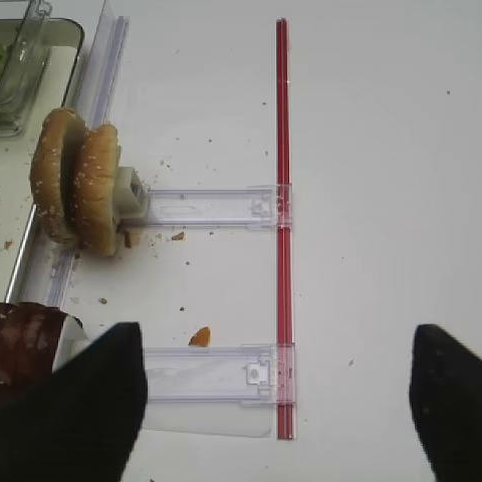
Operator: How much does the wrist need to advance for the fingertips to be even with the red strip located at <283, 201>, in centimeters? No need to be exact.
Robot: 28 cm
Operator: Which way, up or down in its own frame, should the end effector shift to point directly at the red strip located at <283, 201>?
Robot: down
